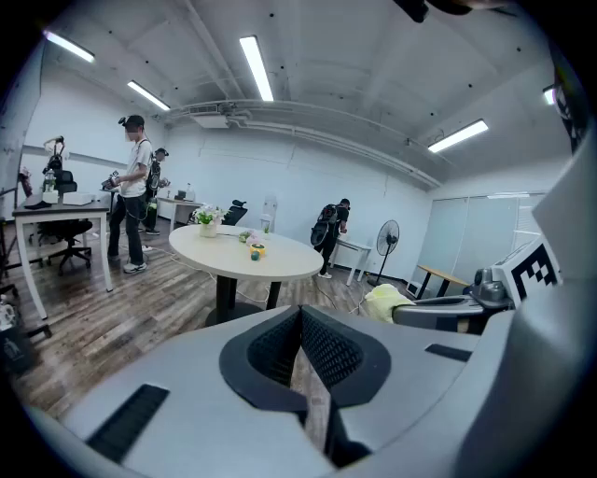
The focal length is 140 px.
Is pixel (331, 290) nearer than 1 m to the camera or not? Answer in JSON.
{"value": false}
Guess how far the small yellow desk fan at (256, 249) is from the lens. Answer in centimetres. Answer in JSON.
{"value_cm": 69.1}
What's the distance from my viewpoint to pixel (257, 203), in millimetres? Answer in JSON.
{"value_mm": 3457}
